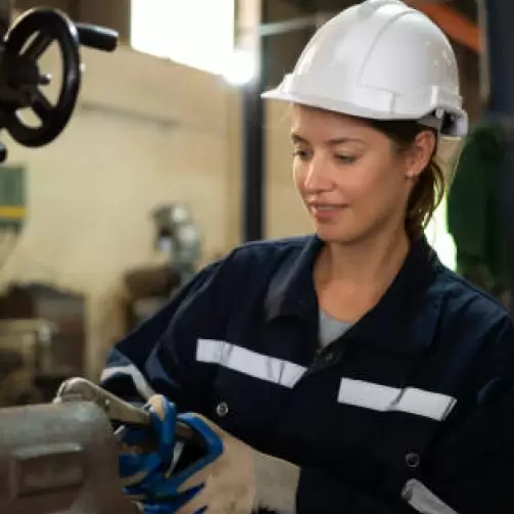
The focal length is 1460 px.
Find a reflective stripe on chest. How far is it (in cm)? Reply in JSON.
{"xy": [346, 384], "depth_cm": 185.9}
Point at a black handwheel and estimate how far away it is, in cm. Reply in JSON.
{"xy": [31, 76], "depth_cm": 176.0}
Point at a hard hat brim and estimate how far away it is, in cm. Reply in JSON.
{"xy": [363, 112], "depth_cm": 184.0}
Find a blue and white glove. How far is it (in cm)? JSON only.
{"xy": [216, 493], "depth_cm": 170.9}
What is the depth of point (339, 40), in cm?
193.5
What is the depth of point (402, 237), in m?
1.980
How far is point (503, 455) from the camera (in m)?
1.816
